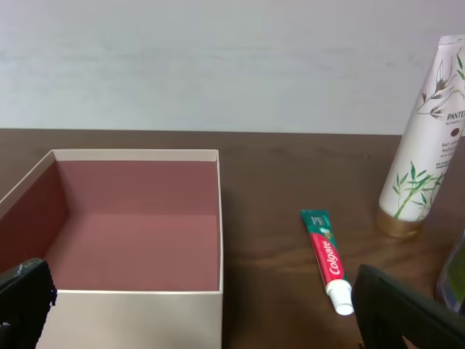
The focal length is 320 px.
Compared with the jaws, the white lotion tube @ (450, 86) is off to the right.
Compared with the jaws, the toothpaste tube @ (315, 217) is off to the right.
To line the gripper up with the white lotion tube @ (450, 86) in its own frame, it must move 0.027 m up.
